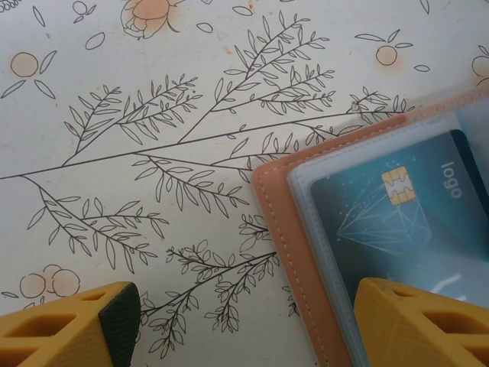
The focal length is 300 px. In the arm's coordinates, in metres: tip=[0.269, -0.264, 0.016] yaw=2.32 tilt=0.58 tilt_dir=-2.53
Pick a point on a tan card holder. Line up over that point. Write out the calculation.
Tan card holder: at (284, 229)
Going straight down, the gripper lands at: (245, 289)
Error right in the picture ~ 0.013 m
Error up in the picture ~ 0.020 m
Picture right, in the arm's axes = (cos(yaw), sin(yaw)) = (cos(2.32), sin(2.32)) = (-0.681, 0.732)
Picture up, in the arm's axes = (-sin(yaw), cos(yaw)) = (-0.732, -0.681)
Move = error right * picture right + error up * picture up = 0.013 * (-0.681, 0.732) + 0.020 * (-0.732, -0.681) = (-0.023, -0.004) m
New position = tip + move = (0.269, -0.264) + (-0.023, -0.004) = (0.246, -0.268) m
Distance to move = sqrt((-0.023)**2 + (-0.004)**2) = 0.023 m
Lined up before the move (within 0.02 m)? 0.023 >= 0.02, so no
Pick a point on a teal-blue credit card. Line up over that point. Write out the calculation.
Teal-blue credit card: at (397, 214)
Going straight down, the gripper lands at: (245, 289)
Error right in the picture ~ 0.049 m
Error up in the picture ~ 0.024 m
Picture right, in the arm's axes = (cos(yaw), sin(yaw)) = (cos(2.32), sin(2.32)) = (-0.681, 0.732)
Picture up, in the arm's axes = (-sin(yaw), cos(yaw)) = (-0.732, -0.681)
Move = error right * picture right + error up * picture up = 0.049 * (-0.681, 0.732) + 0.024 * (-0.732, -0.681) = (-0.051, 0.020) m
New position = tip + move = (0.269, -0.264) + (-0.051, 0.020) = (0.218, -0.244) m
Distance to move = sqrt((-0.051)**2 + 0.020**2) = 0.055 m
Lined up before the move (within 0.02 m)? 0.055 >= 0.02, so no
